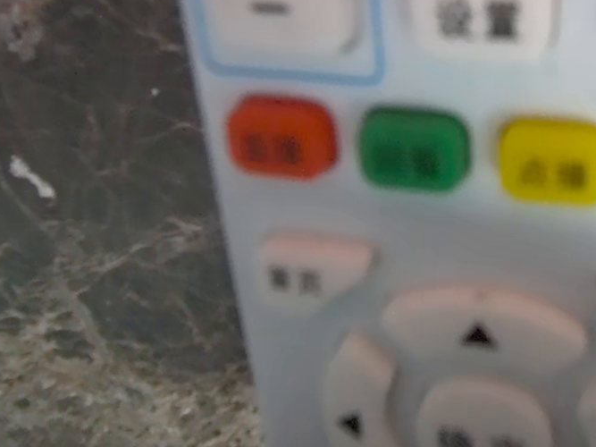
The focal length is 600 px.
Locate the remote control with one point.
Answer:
(489, 20)

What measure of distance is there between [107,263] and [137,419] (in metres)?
0.031

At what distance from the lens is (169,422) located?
0.454ft

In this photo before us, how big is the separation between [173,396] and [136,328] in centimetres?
1.4

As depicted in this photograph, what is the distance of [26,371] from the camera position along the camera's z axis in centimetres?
14.4

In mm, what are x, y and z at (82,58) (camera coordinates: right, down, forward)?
(-35, -27, 115)

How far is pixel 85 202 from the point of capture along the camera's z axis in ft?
0.413

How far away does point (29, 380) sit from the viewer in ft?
0.475

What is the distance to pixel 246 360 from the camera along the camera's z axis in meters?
0.128

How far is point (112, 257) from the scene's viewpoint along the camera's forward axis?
0.421 feet

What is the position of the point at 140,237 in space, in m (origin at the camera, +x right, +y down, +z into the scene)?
(-0.026, 0.001, 0.125)

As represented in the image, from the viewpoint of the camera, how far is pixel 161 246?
0.408 feet

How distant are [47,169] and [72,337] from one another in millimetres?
31

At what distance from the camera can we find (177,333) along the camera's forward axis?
0.130 metres
